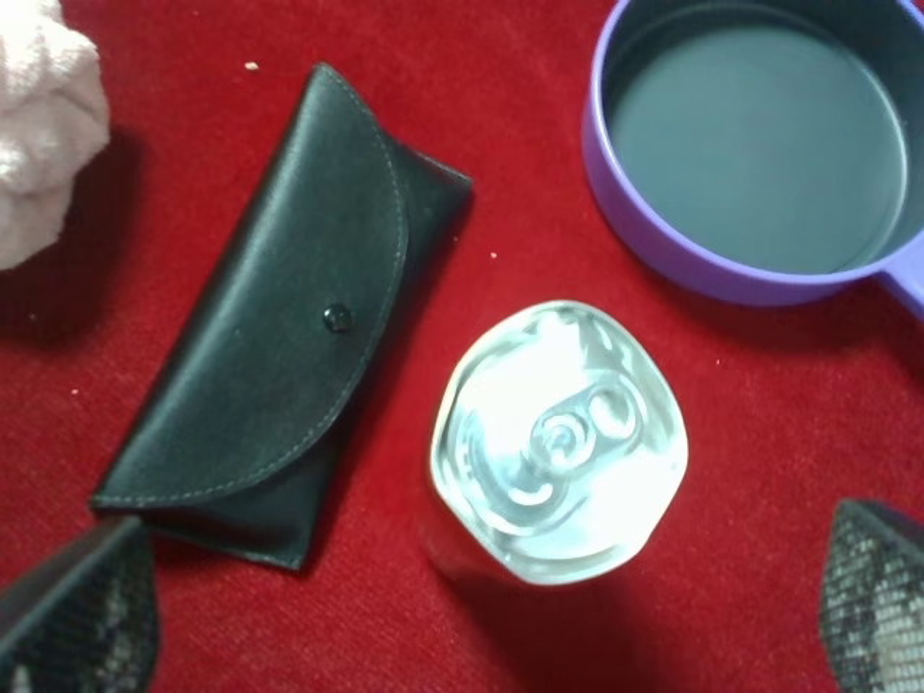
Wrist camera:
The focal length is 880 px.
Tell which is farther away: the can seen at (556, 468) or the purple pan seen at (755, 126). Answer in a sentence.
The farther one is the purple pan.
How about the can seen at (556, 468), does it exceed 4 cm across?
yes
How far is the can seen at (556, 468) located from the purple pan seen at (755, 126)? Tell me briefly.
About 25.0 cm apart.
